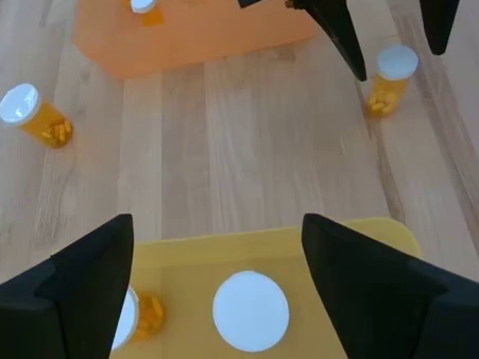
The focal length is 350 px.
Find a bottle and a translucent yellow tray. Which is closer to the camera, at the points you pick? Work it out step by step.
Bottle: pixel (396, 60), depth ≈ 24.2 cm
Translucent yellow tray: pixel (182, 268), depth ≈ 29.2 cm
Compare the depths: 24.2 < 29.2
Closer to the camera: bottle
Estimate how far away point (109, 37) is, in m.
0.33
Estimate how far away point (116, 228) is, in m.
0.09
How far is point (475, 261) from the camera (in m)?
0.23
